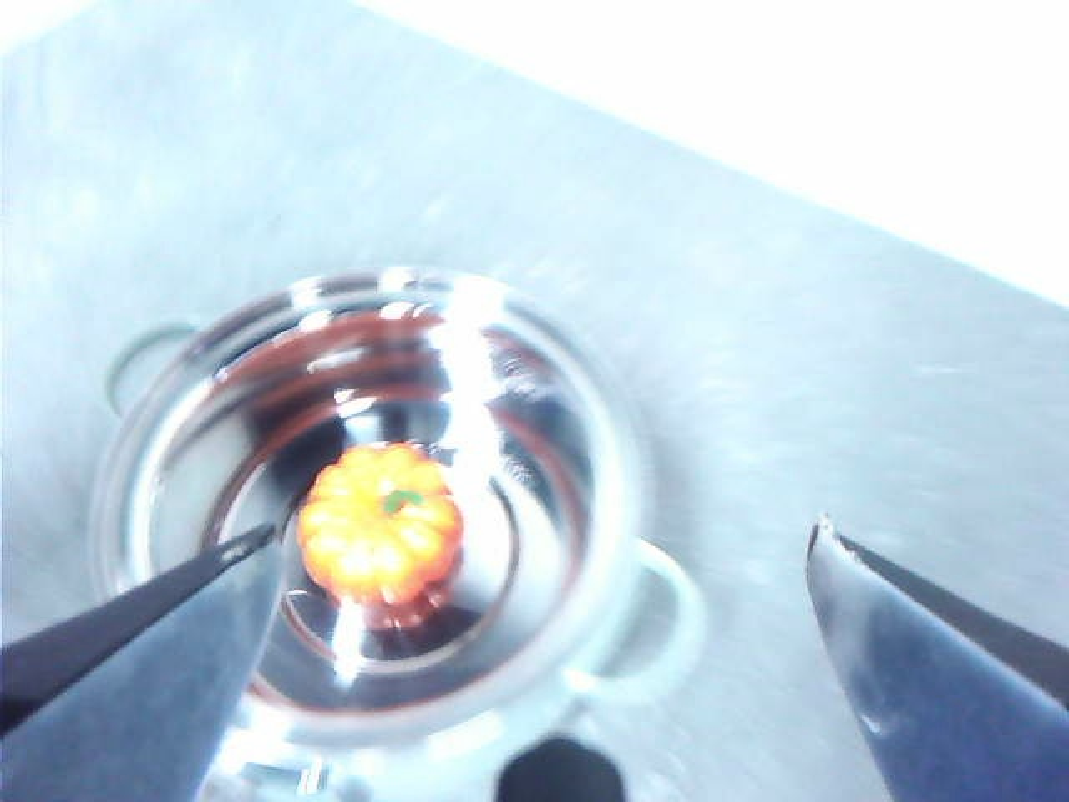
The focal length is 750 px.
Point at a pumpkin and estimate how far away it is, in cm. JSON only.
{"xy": [379, 523], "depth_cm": 35.3}
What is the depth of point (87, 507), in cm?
45.7
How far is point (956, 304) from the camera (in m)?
0.59
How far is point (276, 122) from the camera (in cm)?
63.7
